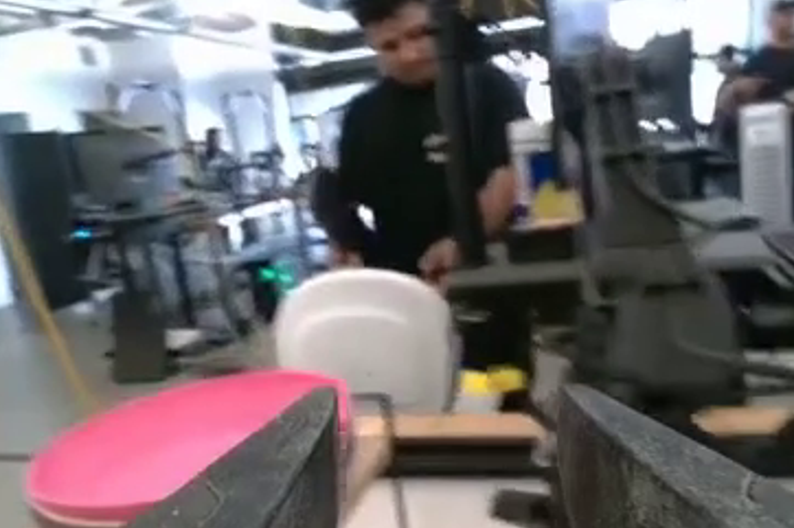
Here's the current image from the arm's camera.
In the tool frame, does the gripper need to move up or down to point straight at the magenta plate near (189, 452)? Down.
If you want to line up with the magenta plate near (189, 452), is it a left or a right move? Left.
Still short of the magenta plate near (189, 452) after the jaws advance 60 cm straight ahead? No.
